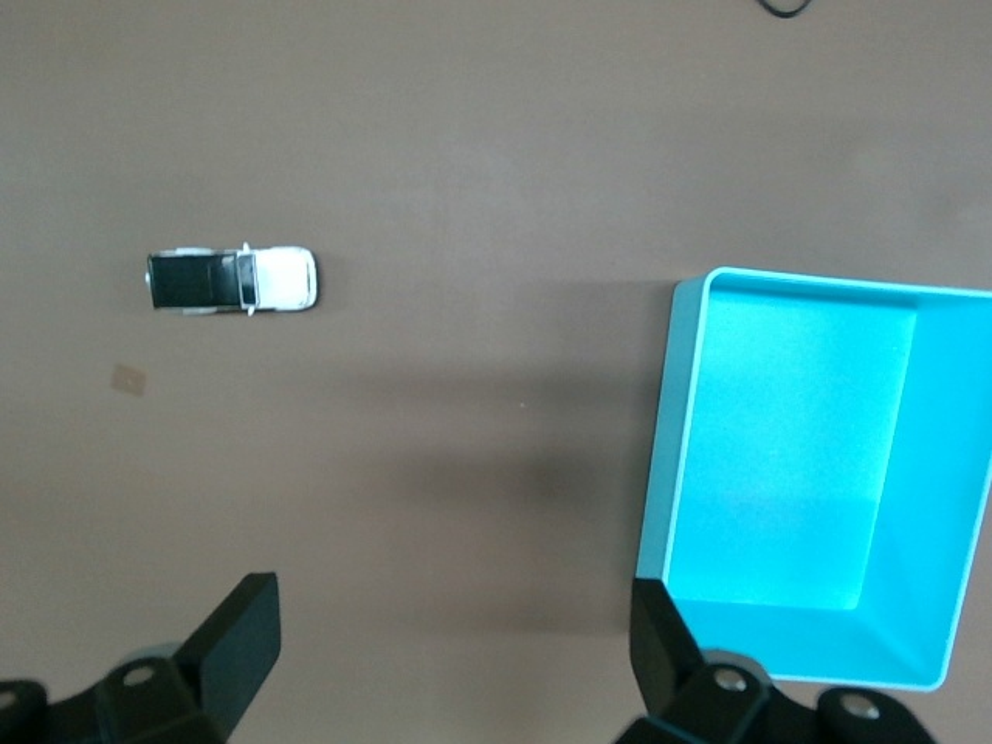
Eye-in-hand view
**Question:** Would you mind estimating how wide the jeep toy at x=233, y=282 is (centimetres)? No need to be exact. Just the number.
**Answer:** 5

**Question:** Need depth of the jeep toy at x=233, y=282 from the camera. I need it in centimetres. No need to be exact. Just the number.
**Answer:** 49

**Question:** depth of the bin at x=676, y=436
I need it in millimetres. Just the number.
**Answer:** 464

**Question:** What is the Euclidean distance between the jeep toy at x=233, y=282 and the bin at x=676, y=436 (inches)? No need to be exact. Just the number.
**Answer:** 15

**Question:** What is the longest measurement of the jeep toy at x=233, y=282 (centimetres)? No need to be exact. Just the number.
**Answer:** 14

